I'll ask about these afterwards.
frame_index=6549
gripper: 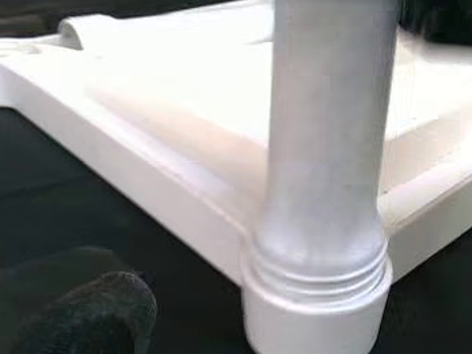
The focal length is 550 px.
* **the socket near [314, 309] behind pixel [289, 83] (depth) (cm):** 2.2
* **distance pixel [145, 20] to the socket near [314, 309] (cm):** 32.4
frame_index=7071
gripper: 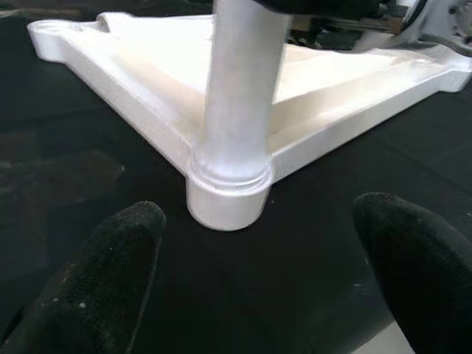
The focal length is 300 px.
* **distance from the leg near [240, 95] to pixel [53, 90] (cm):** 25.1
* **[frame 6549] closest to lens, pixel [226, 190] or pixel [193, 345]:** pixel [193, 345]
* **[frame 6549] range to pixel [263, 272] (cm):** 17.3
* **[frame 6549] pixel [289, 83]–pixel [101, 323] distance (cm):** 8.7
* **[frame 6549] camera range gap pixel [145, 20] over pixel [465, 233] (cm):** 17.7
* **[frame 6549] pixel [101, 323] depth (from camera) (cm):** 8.0
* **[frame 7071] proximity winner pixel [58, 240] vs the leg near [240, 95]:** leg near [240, 95]
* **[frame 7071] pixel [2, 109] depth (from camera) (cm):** 26.2
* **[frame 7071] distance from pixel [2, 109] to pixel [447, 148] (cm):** 44.0
